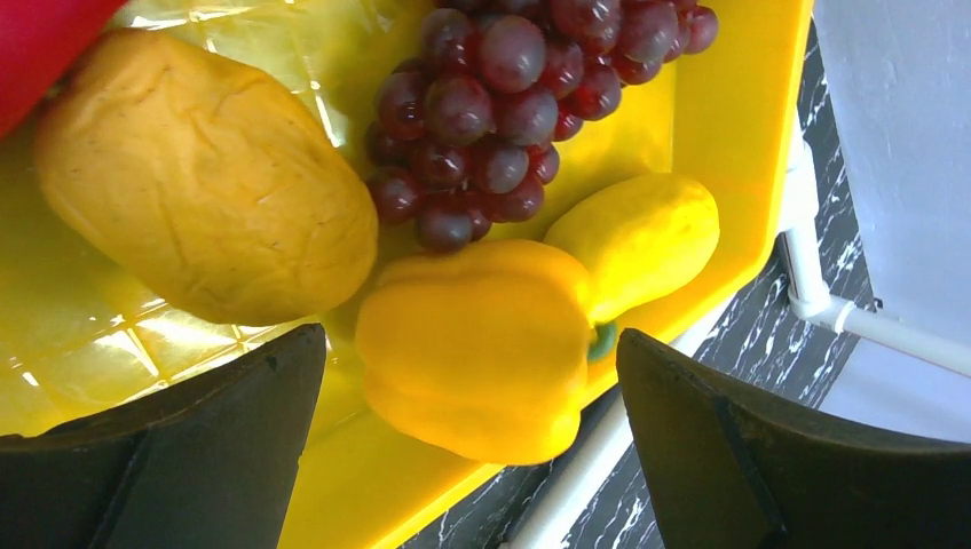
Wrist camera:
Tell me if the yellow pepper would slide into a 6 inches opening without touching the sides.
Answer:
Yes.
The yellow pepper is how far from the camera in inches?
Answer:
6.1
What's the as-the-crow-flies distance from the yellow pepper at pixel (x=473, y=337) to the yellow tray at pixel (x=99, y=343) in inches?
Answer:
4.7
